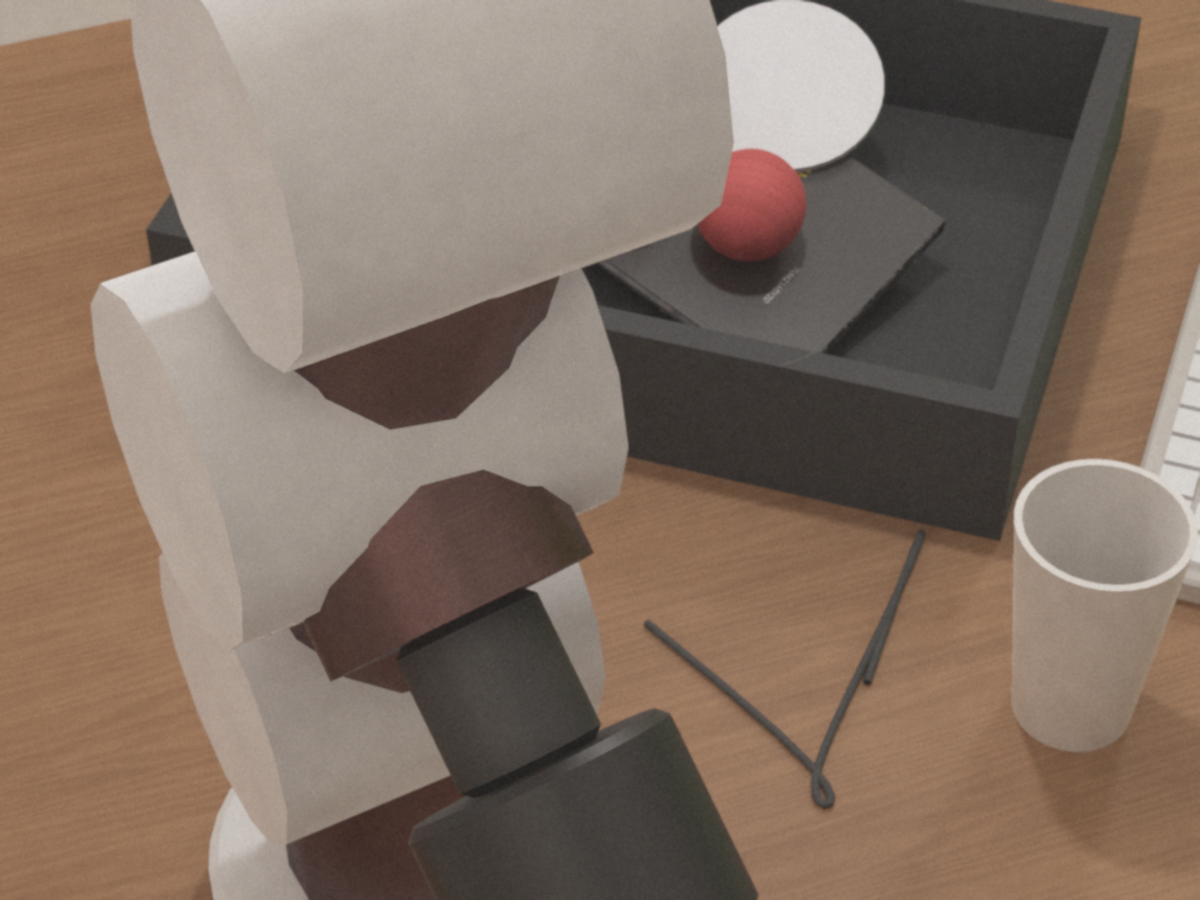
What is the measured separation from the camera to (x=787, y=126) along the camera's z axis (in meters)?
1.281

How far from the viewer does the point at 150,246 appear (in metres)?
1.207

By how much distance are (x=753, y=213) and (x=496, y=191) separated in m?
0.575

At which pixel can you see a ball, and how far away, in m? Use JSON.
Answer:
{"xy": [756, 207], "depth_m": 1.210}

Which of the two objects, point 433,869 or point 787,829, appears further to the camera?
point 787,829

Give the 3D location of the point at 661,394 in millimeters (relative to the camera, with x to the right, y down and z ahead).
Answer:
(27, -24, 1169)

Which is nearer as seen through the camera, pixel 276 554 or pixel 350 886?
pixel 276 554

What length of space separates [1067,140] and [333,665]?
0.724 metres

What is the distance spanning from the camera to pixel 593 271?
1.289m

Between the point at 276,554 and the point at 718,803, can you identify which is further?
the point at 718,803

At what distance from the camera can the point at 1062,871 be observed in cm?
103.9

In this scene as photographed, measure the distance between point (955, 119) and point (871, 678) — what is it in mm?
384

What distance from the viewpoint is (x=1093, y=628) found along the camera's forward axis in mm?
1017

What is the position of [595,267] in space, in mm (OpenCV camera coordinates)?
(-2, -89, 1291)

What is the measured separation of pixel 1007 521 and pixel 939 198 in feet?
0.724

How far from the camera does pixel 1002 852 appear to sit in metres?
1.046

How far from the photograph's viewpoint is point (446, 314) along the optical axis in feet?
2.257

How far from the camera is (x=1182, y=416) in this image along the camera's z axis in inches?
47.11
